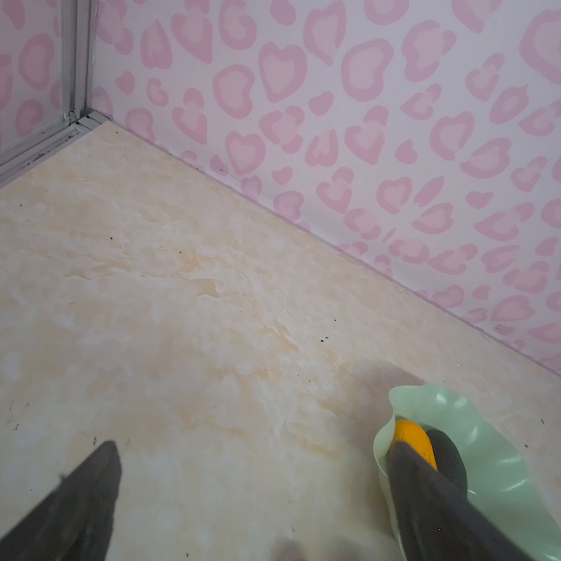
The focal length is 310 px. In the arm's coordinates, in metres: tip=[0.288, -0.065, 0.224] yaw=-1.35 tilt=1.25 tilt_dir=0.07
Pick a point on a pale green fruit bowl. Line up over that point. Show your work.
Pale green fruit bowl: pixel (495, 466)
Where the gripper would land: (127, 542)
Error right in the image ≈ 0.399 m
Error up in the image ≈ 0.075 m
Image right, in the arm's axes = (cos(yaw), sin(yaw)) = (cos(-1.35), sin(-1.35)) = (0.219, -0.976)
Image up, in the arm's axes = (-sin(yaw), cos(yaw)) = (0.976, 0.219)
Move = error right × image right + error up × image up = 0.399 × (0.219, -0.976) + 0.075 × (0.976, 0.219) = (0.161, -0.373) m
Target = tip + move = (0.288, -0.065) + (0.161, -0.373) = (0.449, -0.438) m
Distance to move = √(0.161² + (-0.373)²) = 0.406 m
Lined up already (within 0.02 m)? 0.406 ≥ 0.02, so no
